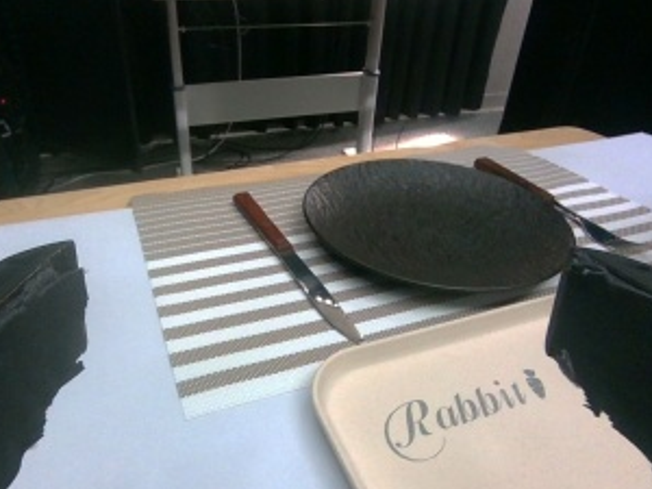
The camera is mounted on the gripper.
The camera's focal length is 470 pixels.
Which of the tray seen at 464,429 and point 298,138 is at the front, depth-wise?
tray seen at 464,429
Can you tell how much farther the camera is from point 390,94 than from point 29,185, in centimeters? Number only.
87.6
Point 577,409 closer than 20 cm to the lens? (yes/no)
no
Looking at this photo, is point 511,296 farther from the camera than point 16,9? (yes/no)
no
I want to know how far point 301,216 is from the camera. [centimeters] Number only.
42.0
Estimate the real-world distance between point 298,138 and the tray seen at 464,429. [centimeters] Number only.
216.5
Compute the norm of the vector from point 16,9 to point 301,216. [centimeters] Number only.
166.7
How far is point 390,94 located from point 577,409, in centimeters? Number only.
238.3
